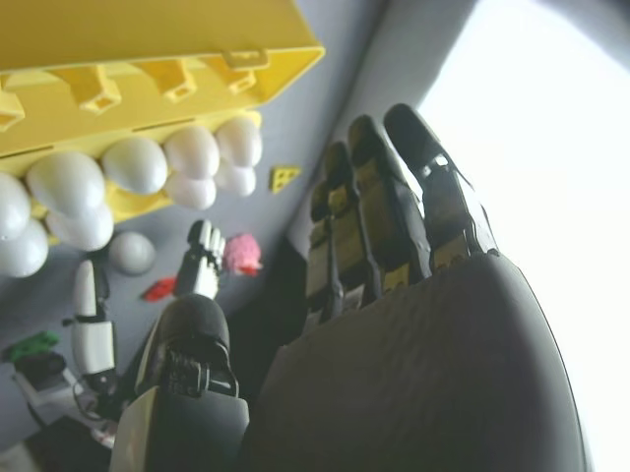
(1) As seen in the photo, which lies farther from the camera: the point at <282, 45> or the point at <367, 17>? Reply in plain English.
Solution: From the camera's viewpoint, the farther of the point at <282, 45> and the point at <367, 17> is the point at <367, 17>.
(2) Which has more distance from the camera: the point at <603, 58> or the point at <451, 23>? Reply in plain English.
Solution: In terms of distance to the camera, between the point at <451, 23> and the point at <603, 58> the larger belongs to the point at <451, 23>.
(3) Please estimate how far the point at <282, 45> lies from the point at <12, 348>. Round it. Reply in plain English.
Solution: The point at <282, 45> and the point at <12, 348> sit about 18 inches from each other.
(4) How far away does the point at <502, 155> sit from the point where this was shot? Round it. Reply in plain English.
Solution: Measured from the camera, the point at <502, 155> is 14 inches away.
(5) How much is the distance from the point at <502, 155> to the point at <603, 58>? Round it. Reply in plain English.
Solution: In the real scene, the point at <502, 155> and the point at <603, 58> are separated by 5 inches, point to point.
(6) Say the depth of the point at <493, 52>. Round it. Reply in plain English.
Solution: Measured from the camera, the point at <493, 52> is 12 inches away.
(7) the depth at the point at <12, 348>? Round it. Reply in plain English.
Solution: In camera coordinates, the point at <12, 348> has a depth of 14 inches.
